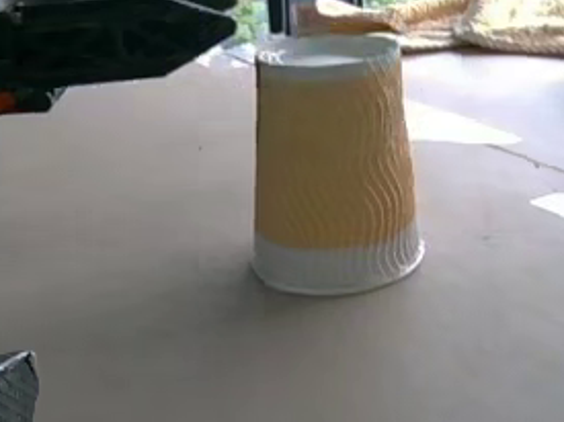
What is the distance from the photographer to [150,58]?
0.306 meters

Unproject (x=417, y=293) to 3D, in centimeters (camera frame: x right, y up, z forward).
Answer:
(5.1, -3.2, 30.6)

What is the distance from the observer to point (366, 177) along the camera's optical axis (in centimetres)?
29.3

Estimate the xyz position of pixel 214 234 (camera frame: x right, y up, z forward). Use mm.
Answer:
(-30, -11, 371)

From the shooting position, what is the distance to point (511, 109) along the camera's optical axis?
0.503 metres

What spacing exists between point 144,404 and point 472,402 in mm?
101

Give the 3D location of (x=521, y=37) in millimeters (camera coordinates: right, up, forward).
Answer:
(179, 128, 625)

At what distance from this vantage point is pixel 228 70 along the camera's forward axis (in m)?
0.690

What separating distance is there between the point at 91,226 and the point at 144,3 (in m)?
0.137

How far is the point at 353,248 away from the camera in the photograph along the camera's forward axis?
11.76 inches

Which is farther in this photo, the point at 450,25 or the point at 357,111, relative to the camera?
the point at 450,25

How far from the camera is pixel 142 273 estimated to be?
1.118ft

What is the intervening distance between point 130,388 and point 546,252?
0.569ft

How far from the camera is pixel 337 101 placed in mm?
285

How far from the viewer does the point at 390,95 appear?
29.3 centimetres

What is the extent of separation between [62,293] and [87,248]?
42mm

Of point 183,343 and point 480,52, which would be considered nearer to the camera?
point 183,343

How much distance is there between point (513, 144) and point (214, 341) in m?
0.233

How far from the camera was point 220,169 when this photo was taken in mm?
451

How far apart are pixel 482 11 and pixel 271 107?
16.46 inches
